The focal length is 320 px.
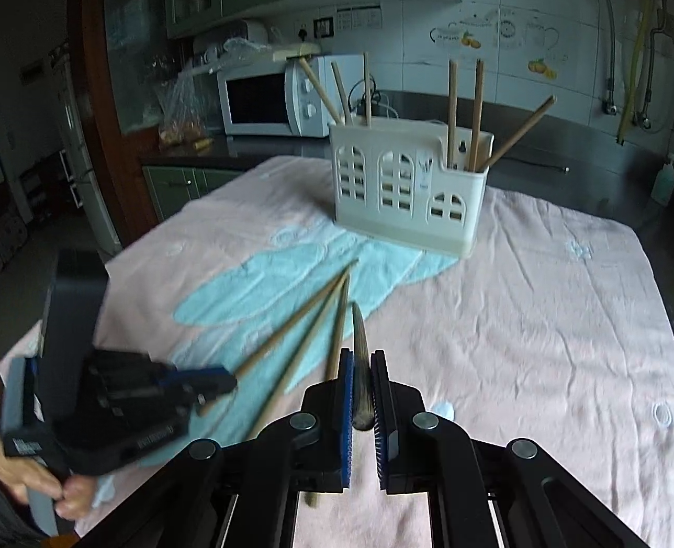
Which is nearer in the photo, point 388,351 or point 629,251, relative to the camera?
point 388,351

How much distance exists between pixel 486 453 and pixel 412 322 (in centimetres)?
23.2

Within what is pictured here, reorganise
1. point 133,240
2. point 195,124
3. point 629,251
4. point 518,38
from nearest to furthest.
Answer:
point 629,251 < point 518,38 < point 195,124 < point 133,240

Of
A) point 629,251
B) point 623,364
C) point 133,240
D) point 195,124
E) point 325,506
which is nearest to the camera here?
point 325,506

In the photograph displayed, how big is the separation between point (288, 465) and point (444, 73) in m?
1.16

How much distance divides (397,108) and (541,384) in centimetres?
106.4

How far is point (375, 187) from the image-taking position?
378 millimetres

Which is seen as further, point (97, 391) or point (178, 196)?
point (178, 196)

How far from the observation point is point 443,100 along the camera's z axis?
94.1cm

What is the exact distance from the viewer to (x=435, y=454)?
0.07m

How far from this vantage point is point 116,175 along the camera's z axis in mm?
1046

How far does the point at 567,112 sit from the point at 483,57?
32.7cm

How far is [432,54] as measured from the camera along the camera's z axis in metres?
0.87

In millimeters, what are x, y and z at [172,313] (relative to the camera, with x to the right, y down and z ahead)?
(-186, 43, 328)

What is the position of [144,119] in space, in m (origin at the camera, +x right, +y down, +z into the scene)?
(-0.883, -0.697, 1.144)

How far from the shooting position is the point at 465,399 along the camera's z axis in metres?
0.23

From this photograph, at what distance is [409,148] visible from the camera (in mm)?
323

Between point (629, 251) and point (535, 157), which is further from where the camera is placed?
point (535, 157)

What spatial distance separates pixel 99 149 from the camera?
3.183ft

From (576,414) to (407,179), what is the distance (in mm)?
296

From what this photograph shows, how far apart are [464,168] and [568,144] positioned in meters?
0.82

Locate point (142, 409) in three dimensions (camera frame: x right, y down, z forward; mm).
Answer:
(-117, 79, 154)

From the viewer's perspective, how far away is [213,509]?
55mm
